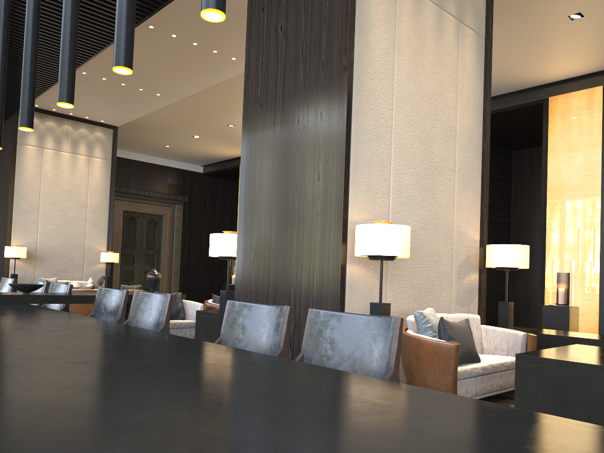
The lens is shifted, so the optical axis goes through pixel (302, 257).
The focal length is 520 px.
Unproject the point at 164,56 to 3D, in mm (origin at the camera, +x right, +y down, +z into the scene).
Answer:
(-2069, -3021, 7844)

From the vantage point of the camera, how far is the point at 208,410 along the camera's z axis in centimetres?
95

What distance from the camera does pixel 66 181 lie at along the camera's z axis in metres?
11.0

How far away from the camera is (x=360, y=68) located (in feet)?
12.8

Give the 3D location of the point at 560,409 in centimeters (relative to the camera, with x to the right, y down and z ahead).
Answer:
(152, 90, 308)

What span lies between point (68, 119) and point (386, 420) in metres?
11.8

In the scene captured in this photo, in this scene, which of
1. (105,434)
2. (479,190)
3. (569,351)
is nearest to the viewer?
(105,434)

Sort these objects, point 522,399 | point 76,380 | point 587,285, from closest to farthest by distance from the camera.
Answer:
point 76,380
point 522,399
point 587,285

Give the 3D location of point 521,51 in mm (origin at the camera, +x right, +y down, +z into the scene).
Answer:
(3225, -3029, 7684)

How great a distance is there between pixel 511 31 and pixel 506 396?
201 inches

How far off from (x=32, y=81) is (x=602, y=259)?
27.3 feet

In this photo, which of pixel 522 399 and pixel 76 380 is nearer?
pixel 76 380

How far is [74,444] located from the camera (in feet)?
2.42

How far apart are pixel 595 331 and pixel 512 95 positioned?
14.1 ft

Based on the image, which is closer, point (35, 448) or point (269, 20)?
point (35, 448)

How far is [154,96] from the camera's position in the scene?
966 centimetres

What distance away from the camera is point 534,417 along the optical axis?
0.99m

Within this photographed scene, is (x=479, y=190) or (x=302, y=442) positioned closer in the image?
(x=302, y=442)

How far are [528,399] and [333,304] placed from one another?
4.56 ft

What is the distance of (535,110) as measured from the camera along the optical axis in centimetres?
940

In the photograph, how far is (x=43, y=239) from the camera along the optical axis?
1073cm

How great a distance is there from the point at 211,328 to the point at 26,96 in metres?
3.75

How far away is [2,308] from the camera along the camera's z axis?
3007 mm
